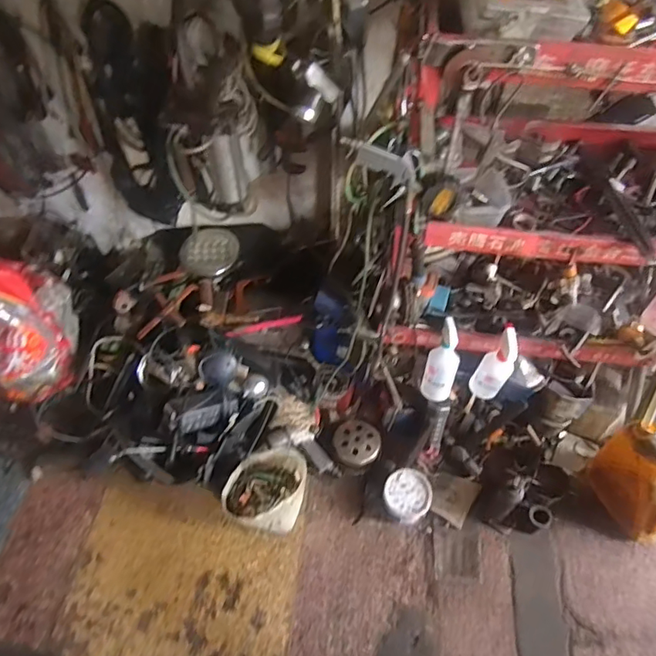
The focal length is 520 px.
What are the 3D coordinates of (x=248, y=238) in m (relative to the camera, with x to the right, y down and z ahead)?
(-0.235, -0.264, 1.549)

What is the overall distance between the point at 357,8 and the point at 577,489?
4.123 ft

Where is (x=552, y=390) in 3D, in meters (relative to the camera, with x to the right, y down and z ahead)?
(0.604, 0.167, 1.402)

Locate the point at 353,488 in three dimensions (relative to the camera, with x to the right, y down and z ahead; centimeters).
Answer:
(6.7, 42.8, 138.9)

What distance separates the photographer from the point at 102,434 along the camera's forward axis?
1.38m

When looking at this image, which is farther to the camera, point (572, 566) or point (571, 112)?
point (572, 566)

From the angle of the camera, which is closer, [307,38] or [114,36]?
[307,38]

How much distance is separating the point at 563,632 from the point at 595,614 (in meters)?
0.09

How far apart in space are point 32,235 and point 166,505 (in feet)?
2.86

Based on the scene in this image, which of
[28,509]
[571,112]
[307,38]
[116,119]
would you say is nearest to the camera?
[307,38]

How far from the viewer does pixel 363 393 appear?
1.48 meters

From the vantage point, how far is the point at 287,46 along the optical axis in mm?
843

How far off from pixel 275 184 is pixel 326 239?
21.0cm

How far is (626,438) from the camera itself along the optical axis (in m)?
1.23

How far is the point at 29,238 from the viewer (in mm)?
1526

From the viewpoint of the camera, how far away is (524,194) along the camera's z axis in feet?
3.52

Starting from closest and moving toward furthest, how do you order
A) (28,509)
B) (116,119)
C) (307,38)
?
(307,38)
(116,119)
(28,509)

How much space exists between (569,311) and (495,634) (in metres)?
0.76

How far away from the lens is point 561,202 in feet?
3.51

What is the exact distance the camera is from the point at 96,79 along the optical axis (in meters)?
1.19

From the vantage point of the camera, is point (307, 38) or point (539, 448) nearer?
point (307, 38)

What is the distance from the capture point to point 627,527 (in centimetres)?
126.9

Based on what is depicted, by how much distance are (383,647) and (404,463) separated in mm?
420
